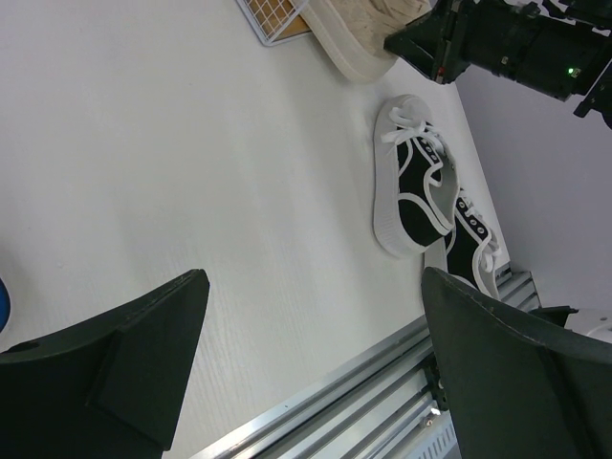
Of the two sideways gaps around the black sneaker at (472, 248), is the gap to the left border the smaller one?
=> no
Was the camera aimed too far left to have the black sneaker centred?
=> yes
Would the test x > width / 2 evaluate to true for the shoe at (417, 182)?
=> yes
